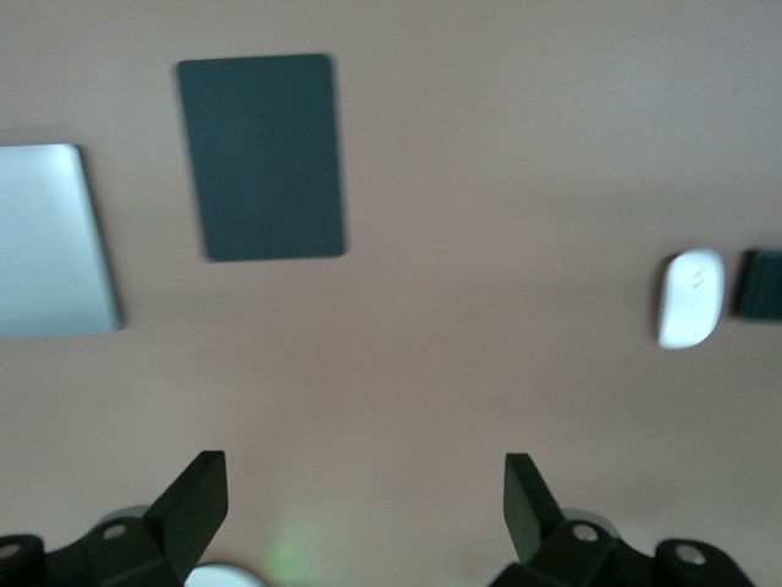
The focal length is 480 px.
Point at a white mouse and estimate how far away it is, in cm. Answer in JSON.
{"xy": [693, 284], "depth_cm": 51.7}
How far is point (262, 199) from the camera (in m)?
0.515
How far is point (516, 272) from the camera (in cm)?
54.1
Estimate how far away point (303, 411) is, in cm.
59.7
